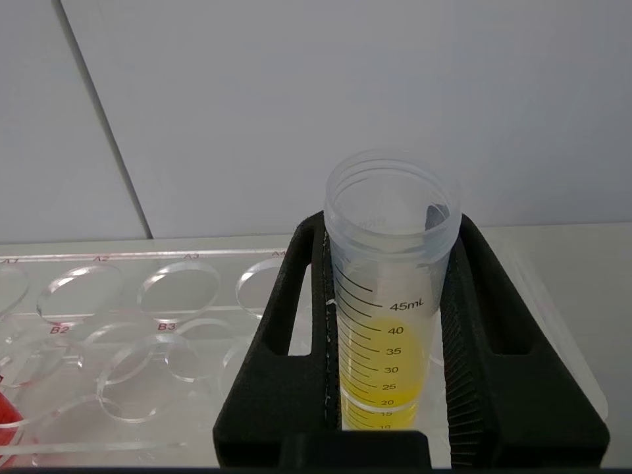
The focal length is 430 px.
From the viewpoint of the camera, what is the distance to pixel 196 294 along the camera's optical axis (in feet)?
0.818

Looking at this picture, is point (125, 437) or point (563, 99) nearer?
point (125, 437)

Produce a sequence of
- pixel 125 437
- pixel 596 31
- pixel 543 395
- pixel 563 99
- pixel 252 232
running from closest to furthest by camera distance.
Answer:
1. pixel 543 395
2. pixel 125 437
3. pixel 596 31
4. pixel 563 99
5. pixel 252 232

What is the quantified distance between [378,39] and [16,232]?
27.0 centimetres

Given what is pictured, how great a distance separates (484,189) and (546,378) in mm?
224

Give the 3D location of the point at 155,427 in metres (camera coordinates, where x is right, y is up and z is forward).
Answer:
(-0.070, -0.083, 0.190)

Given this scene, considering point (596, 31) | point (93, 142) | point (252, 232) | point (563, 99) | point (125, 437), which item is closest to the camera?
point (125, 437)

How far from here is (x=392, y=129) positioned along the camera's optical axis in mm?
251

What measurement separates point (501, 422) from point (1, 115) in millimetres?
293

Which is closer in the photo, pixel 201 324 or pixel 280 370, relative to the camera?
pixel 280 370

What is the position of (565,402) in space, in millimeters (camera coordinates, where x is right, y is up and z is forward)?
(42, -28, 68)

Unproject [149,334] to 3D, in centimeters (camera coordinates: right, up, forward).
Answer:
(-8.5, -5.0, 22.7)

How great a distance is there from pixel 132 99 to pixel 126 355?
0.448 ft

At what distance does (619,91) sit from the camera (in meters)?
0.234

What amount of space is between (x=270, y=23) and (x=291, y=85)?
0.032 meters

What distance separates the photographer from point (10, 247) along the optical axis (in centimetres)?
31.2

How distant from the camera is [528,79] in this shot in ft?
0.757

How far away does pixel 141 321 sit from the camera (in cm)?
23.5

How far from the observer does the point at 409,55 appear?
22.5cm

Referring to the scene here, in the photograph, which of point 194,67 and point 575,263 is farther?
point 575,263

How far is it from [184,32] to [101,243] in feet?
0.524

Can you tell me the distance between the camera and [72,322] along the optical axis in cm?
24.3

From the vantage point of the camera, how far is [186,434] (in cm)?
18.8
